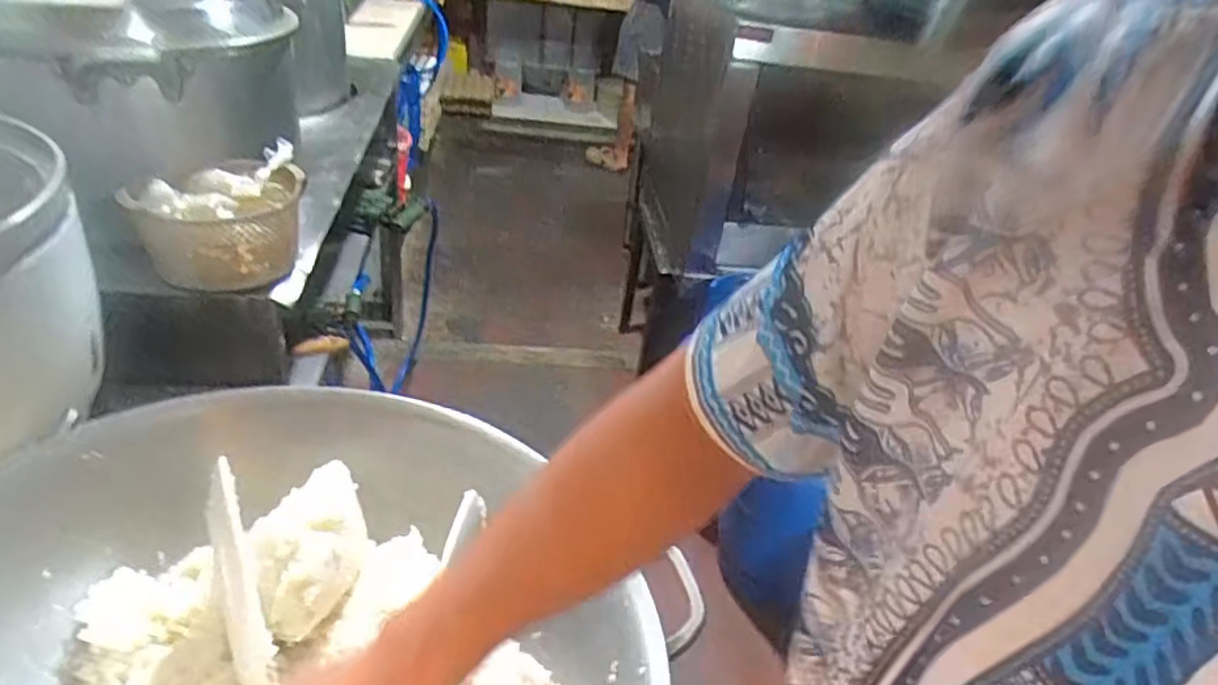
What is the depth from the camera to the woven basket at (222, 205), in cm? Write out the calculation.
Edge pixels: (134, 228), (306, 177)
Real span parallel to the image plane: about 23.4 cm
Apparent span = sqrt((306 - 134)^2 + (228 - 177)^2) = 179 px
Focal length: about 740 px
Distance = focal length * real span / apparent span = 740 * 23.4 / 179 = 96.7 cm
